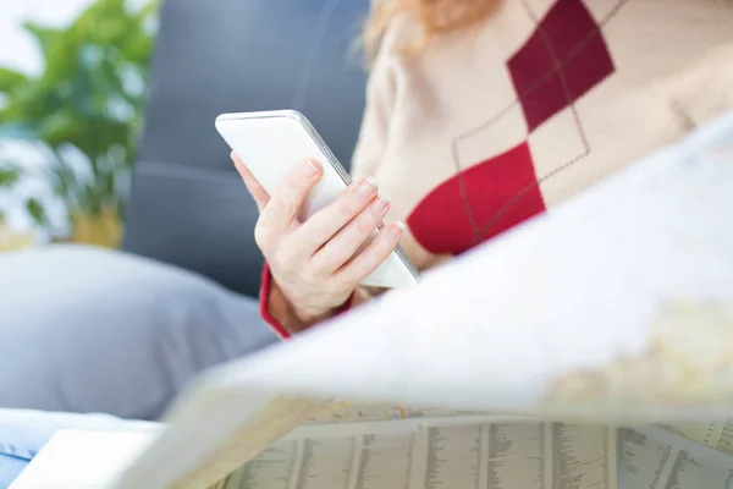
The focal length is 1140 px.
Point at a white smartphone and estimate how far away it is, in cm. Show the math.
Pixel: (290, 149)
Edge pixels: (241, 113), (414, 284)
Size in pixels = sqrt((414 - 241)^2 + (284 - 113)^2) = 243 px
Physical size ≈ 13.0 cm
Depth = focal length * physical size / size in pixels = 1140 * 13.0 / 243 = 61.0 cm
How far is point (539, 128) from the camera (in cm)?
72.2
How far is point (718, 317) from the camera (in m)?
0.375
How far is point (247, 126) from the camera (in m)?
0.604
